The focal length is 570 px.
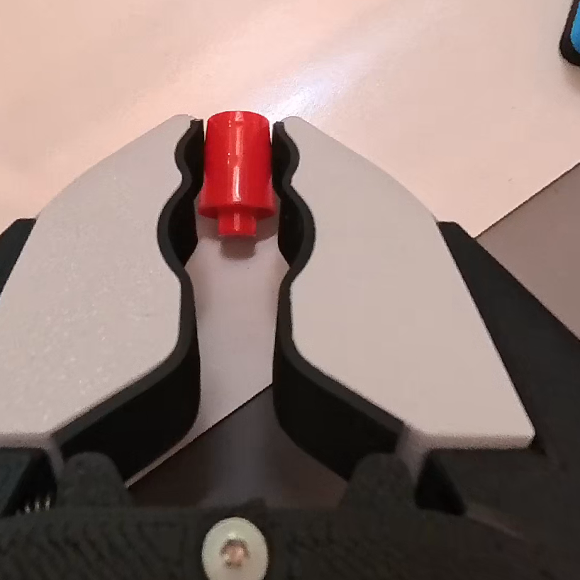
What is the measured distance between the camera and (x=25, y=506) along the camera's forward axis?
64 millimetres

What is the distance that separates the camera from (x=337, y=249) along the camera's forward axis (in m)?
0.09

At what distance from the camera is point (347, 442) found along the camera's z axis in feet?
0.25

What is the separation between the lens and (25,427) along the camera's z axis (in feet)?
0.22

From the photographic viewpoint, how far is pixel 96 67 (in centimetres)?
14.3

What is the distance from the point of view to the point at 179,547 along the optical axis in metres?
0.06

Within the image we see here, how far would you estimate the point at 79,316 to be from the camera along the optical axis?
0.08 meters

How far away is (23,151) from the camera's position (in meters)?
0.14
